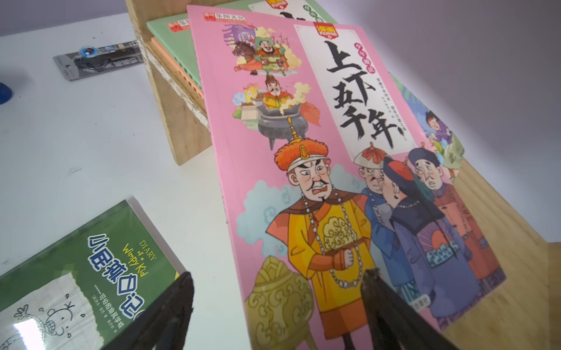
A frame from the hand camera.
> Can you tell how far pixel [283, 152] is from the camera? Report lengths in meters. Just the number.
0.119
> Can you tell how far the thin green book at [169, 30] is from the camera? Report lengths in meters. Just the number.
0.148
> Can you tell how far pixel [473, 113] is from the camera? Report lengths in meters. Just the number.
0.312
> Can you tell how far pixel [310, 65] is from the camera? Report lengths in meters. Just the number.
0.157
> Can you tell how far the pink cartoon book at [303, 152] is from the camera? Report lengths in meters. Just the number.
0.123
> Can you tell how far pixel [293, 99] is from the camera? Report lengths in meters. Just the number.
0.138
